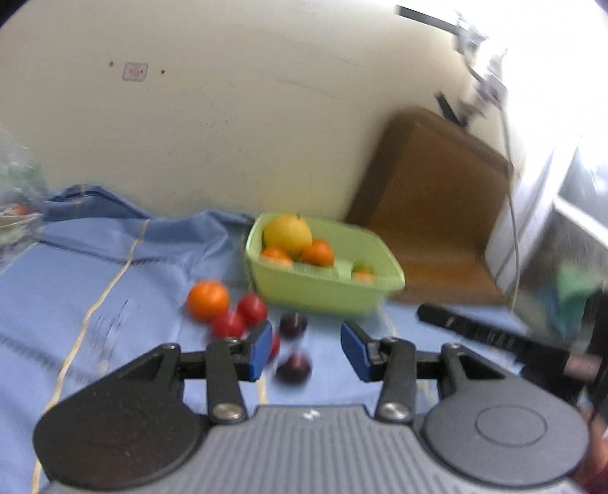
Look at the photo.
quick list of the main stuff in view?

Green bin, assorted fruit, blue cloth, brown box, gripper

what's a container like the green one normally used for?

Holding or storing small items

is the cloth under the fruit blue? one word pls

Yes

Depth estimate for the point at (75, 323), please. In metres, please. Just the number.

0.17

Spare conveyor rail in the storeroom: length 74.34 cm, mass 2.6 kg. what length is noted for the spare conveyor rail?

The spare conveyor rail is noted as 74.34 cm long.

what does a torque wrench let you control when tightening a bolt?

The torque applied

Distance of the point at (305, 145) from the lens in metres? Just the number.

0.36

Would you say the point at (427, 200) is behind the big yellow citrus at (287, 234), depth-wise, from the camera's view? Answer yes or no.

yes

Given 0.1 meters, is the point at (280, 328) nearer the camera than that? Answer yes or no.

no

